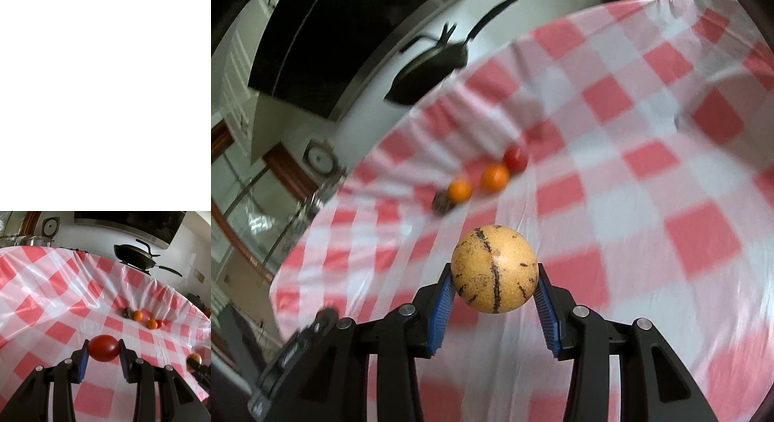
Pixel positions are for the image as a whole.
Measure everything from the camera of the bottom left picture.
**Question:** ok so the dark fruit located at (127,312) and the red-and-white checked tablecloth located at (40,311), which one is further away from the camera in this shot
Tell me briefly.
**Answer:** The dark fruit is deeper.

**Question:** Is the black wok located at (135,258) in excess of 30 centimetres from the lens? True or false?
**Answer:** True.

**Question:** Does pixel (187,319) or pixel (97,388) sit farther from the camera? Tell me briefly.
**Answer:** Pixel (187,319), it's more distant.

